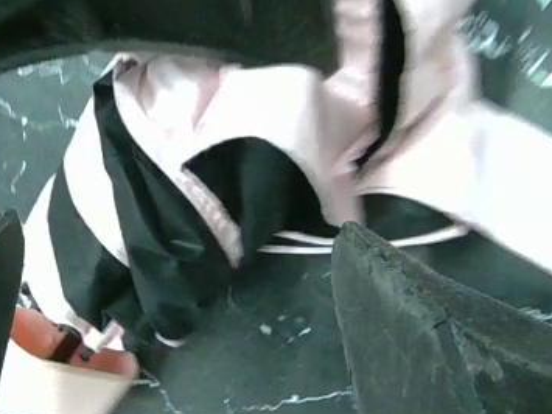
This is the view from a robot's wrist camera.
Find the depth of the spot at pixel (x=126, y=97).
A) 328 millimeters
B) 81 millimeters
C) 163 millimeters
C)
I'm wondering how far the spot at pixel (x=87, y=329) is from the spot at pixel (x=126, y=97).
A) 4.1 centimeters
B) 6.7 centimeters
B)
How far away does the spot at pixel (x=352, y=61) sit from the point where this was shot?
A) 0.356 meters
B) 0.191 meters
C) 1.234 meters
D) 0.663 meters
B)
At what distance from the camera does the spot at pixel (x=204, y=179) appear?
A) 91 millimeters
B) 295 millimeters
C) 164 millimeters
C)
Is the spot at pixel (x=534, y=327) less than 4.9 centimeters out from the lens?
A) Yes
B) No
B)
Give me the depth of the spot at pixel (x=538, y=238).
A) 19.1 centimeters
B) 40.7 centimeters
A)
